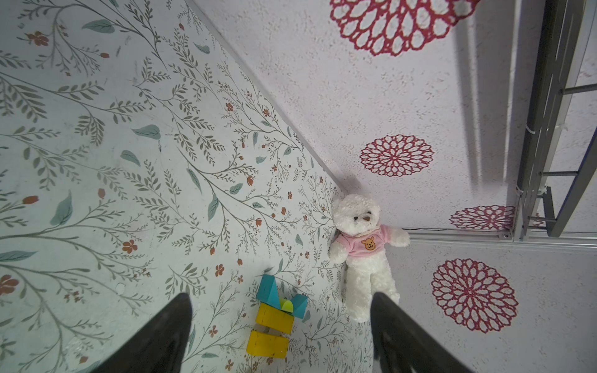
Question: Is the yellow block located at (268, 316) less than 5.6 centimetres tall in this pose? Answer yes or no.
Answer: yes

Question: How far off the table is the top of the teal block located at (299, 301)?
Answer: 2.6 centimetres

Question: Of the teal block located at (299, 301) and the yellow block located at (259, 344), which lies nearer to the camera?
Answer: the yellow block

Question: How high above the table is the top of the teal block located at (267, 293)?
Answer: 2.5 centimetres

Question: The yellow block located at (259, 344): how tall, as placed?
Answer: 1.7 centimetres

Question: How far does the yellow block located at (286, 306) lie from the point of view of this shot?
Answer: 39.2 centimetres

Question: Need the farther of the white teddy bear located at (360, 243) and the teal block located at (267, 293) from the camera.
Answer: the white teddy bear

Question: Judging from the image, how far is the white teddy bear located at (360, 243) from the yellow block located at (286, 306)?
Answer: 28.1 centimetres

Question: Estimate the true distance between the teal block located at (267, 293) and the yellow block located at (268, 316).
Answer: 3.7 centimetres

